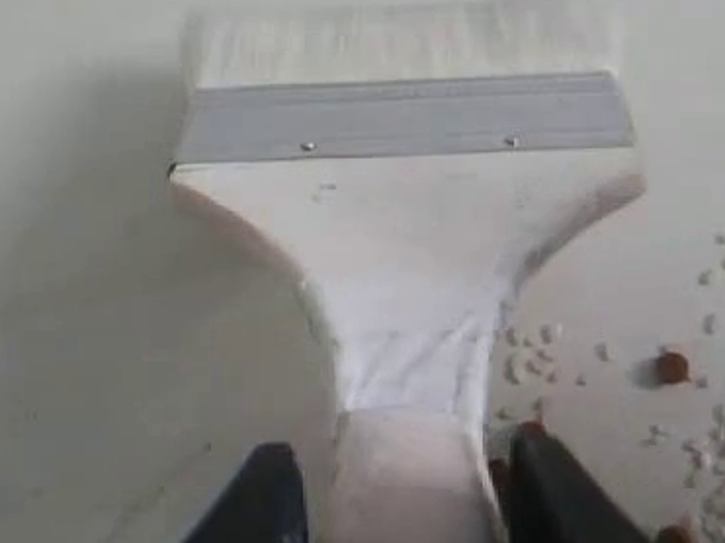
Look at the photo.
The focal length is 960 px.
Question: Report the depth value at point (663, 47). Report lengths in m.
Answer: 0.256 m

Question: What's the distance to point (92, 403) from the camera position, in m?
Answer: 0.258 m

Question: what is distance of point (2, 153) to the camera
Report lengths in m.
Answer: 0.273 m

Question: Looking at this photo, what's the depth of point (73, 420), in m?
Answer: 0.258 m

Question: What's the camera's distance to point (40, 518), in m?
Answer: 0.255 m

